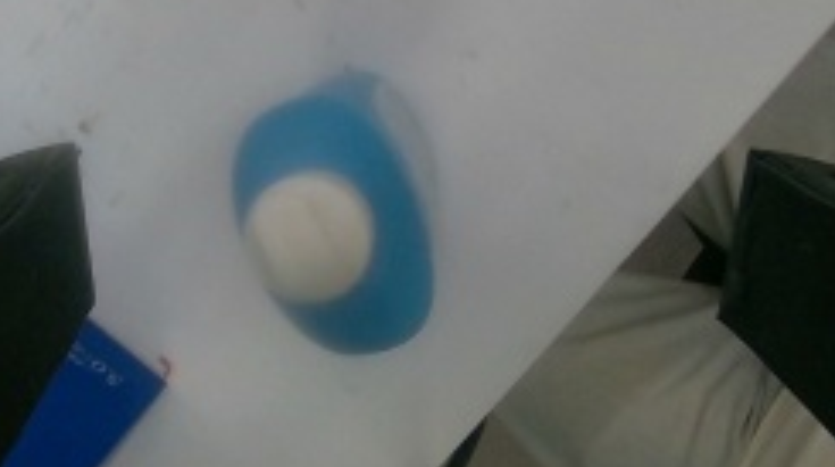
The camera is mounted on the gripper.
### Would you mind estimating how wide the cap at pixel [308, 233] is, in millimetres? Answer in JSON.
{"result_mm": 30}

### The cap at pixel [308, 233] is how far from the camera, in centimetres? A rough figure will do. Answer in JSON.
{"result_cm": 18}

